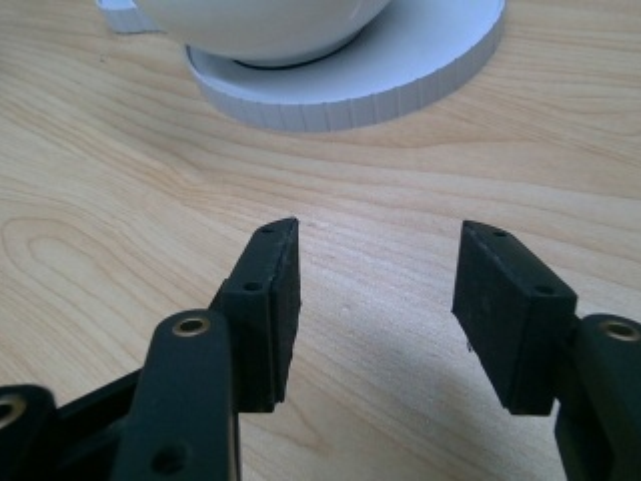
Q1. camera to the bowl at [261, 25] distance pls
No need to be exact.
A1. 6 inches.

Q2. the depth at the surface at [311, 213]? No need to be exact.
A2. 7 inches.

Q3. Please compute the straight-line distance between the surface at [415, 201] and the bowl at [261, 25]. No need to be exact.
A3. 3 inches.

